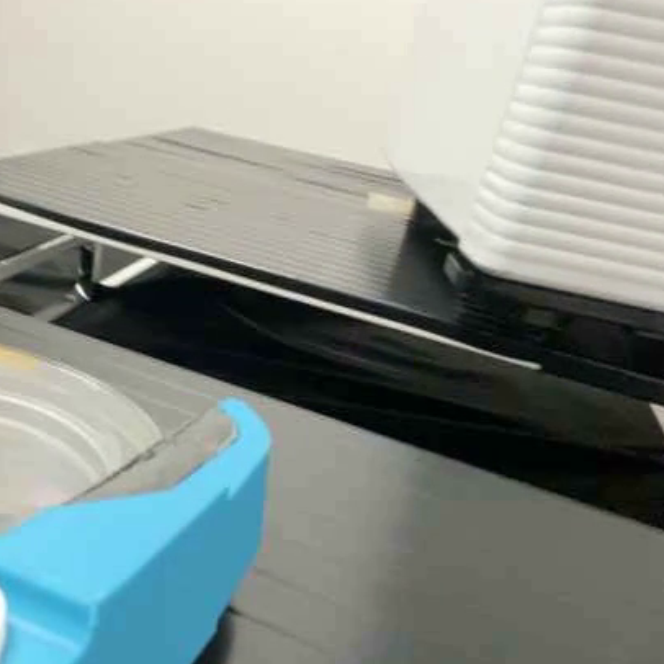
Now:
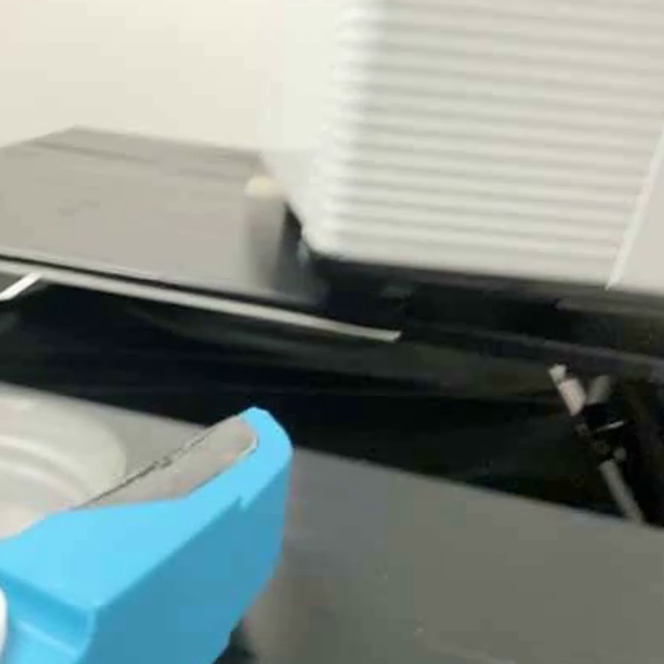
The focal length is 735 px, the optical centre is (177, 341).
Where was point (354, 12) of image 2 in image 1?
[552, 33]
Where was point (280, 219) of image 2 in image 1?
[402, 236]
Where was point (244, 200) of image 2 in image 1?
[365, 213]
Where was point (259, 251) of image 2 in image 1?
[381, 263]
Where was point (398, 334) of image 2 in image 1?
[535, 365]
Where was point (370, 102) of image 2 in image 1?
[556, 123]
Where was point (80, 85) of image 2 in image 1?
[199, 88]
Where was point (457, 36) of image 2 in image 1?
[656, 68]
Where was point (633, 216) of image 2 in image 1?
out of view
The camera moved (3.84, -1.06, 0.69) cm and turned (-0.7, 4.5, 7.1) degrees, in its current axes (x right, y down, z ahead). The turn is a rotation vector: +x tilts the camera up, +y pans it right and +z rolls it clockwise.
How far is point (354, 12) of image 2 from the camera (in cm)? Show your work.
Match in image 1: (552, 33)
Lens distortion: small
With the camera's turn undone = (552, 33) rotated by (0.7, -4.5, -7.1) degrees = (444, -6)
Disparity in x = 444 - 354 = 90 px
Pixels from centre = 444 - 177 = 267 px
Depth = (focal length * move right - pixels from centre * move ahead) / disparity = (735 * 3.84 - 267 * 0.69) / 90 = (2822.4 - 184.23) / 90 = 2638.17 / 90 = 29.3 cm
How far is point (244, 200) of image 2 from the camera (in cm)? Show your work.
Match in image 1: (365, 213)
Lens distortion: small
With the camera's turn undone = (365, 213) rotated by (0.7, -4.5, -7.1) degrees = (288, 187)
Disparity in x = 288 - 244 = 44 px
Pixels from centre = 288 - 177 = 111 px
Depth = (focal length * move right - pixels from centre * move ahead) / disparity = (735 * 3.84 - 111 * 0.69) / 44 = (2822.4 - 76.59) / 44 = 2745.81 / 44 = 62.4 cm
